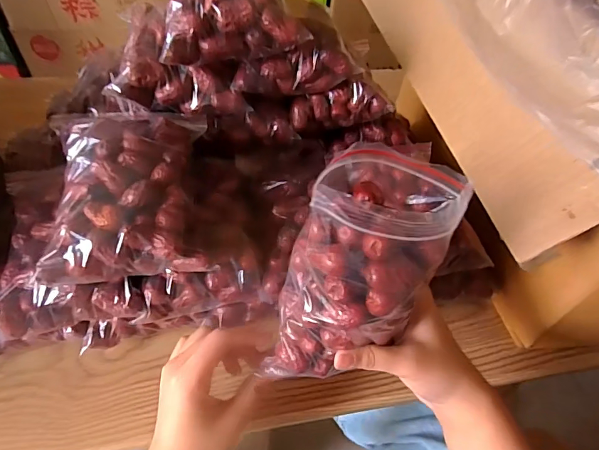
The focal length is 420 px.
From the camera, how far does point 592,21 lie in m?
0.318

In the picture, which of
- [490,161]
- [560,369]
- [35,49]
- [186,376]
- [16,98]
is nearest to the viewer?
[186,376]

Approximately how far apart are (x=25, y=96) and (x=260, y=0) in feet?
1.730

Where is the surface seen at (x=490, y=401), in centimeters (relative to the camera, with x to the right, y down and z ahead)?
(14.1, 13.0, 30.6)

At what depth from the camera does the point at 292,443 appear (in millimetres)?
1000

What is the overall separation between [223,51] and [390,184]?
20.1 centimetres

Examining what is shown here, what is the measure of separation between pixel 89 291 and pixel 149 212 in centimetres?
8.7

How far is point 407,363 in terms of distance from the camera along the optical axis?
29.4 centimetres

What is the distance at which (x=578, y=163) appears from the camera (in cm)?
29.7

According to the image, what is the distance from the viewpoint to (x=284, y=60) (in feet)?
1.276

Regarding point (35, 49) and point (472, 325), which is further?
point (35, 49)

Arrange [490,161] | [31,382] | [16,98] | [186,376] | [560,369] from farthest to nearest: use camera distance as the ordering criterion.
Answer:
[16,98]
[560,369]
[31,382]
[490,161]
[186,376]

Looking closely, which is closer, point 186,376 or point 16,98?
point 186,376

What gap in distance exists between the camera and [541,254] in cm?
29.6

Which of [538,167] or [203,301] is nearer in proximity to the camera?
[538,167]

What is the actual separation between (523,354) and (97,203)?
441mm

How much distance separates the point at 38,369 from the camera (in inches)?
15.36

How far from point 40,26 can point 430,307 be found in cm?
123.5

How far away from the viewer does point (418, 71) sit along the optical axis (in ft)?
1.446

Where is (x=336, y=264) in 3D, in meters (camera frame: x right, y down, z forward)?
(0.022, 0.023, 0.246)

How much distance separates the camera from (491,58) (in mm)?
381

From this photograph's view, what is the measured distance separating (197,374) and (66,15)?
1134 millimetres

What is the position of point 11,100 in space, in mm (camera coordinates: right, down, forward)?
(-450, -194, 651)
